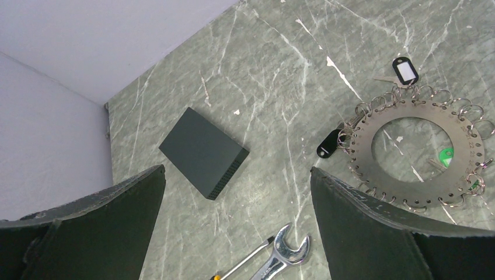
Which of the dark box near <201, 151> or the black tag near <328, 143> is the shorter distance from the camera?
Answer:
The black tag
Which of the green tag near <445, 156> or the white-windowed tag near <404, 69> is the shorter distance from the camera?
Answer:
The green tag
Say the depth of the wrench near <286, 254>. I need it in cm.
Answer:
~33.0 cm
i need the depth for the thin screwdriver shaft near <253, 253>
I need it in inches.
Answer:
~13.9 in
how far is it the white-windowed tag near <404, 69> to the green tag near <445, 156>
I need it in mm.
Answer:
~131 mm
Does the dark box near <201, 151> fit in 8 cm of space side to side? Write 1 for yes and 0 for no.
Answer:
0
